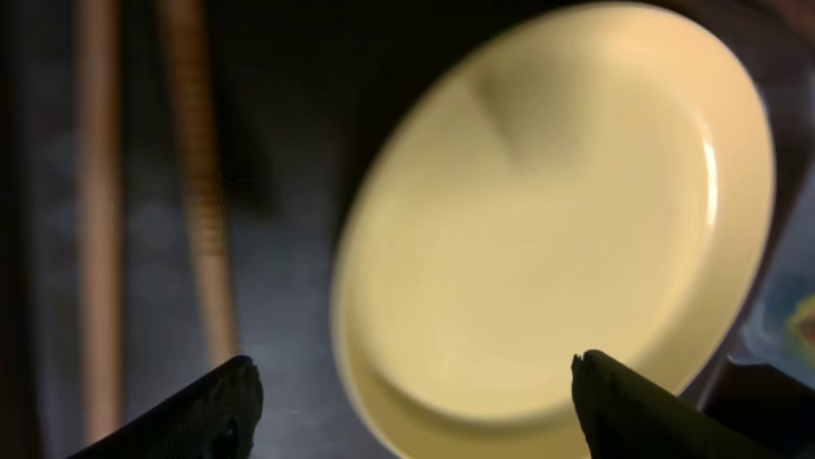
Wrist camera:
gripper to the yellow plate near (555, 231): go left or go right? Right
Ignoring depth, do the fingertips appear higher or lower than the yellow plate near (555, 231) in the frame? Lower
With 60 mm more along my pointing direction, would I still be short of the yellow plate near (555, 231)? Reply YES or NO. YES
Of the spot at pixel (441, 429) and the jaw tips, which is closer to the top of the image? The jaw tips
